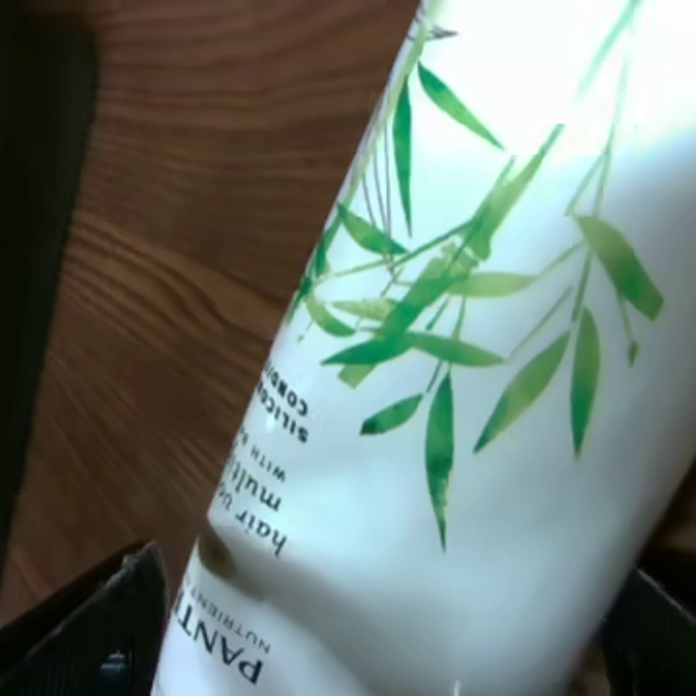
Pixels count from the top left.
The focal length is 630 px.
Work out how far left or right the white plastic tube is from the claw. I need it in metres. 0.023 meters right
